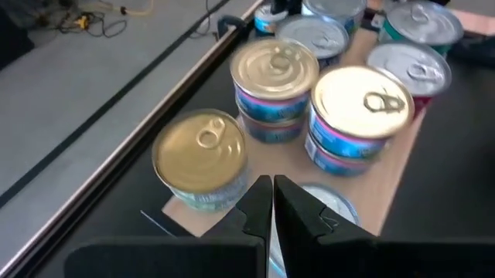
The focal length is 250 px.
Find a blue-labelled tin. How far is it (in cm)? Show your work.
Pixel: (339, 166)
Edges: (305, 145), (362, 173)
Size in the image = √((362 - 305)² + (173 - 145)²) = 64 px
True size ≈ 6.6 cm
Depth = focal length × true size / size in the image = 250 × 6.6 / 64 = 25.8 cm
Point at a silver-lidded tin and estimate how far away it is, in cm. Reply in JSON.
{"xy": [322, 35], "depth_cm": 30.5}
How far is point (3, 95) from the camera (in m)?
1.81
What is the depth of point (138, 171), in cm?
45.3
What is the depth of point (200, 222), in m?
0.26
